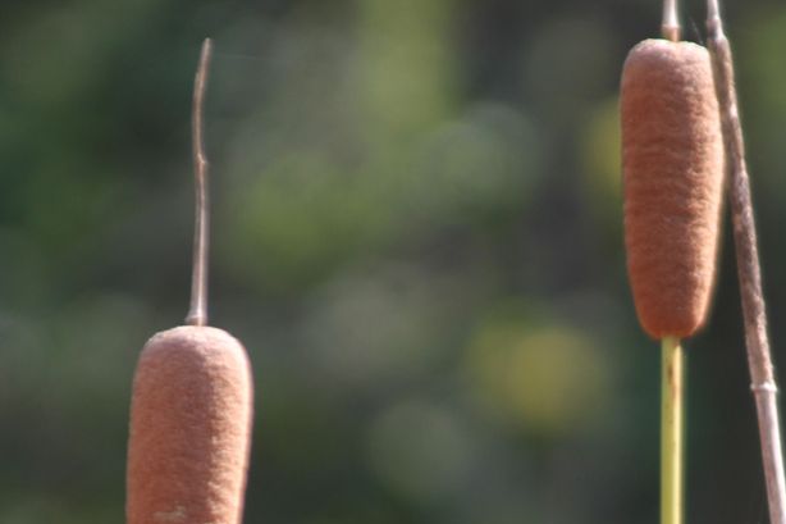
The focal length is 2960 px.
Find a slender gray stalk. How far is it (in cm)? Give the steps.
Pixel: (199, 190)
Endpoints: (199, 322), (208, 39)
Apparent size = √((208 - 199)² + (322 - 39)²) = 283 px
True size ≈ 5.5 cm
Distance = focal length · true size / apparent size = 2960 · 5.5 / 283 = 57.5 cm
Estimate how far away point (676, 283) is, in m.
0.593
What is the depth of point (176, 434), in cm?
57.6
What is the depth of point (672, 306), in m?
0.594
